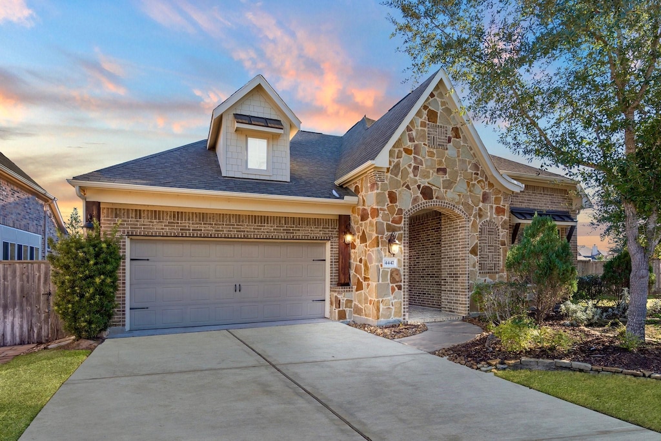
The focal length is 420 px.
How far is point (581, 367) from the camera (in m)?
6.293
